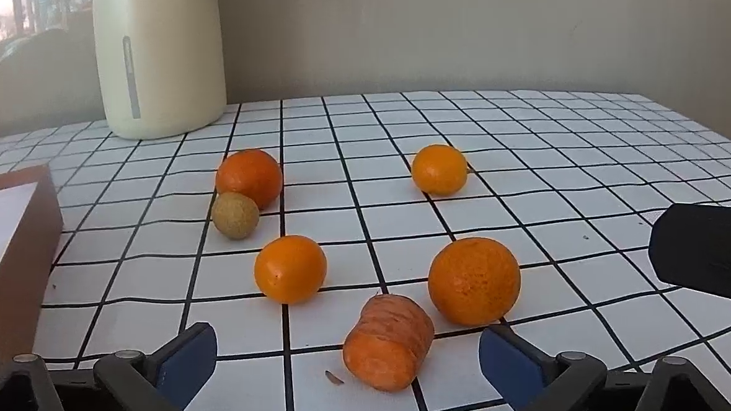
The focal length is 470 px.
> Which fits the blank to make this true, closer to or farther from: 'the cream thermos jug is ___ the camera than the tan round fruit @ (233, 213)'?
farther from
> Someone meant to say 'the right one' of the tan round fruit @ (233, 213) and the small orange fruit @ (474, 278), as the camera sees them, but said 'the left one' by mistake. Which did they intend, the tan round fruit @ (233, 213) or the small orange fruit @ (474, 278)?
the small orange fruit
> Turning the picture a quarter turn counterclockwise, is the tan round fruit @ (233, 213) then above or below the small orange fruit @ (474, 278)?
below
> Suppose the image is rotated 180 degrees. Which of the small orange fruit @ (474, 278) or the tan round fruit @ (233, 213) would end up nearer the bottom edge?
the tan round fruit
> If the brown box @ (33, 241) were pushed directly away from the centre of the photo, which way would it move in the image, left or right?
left
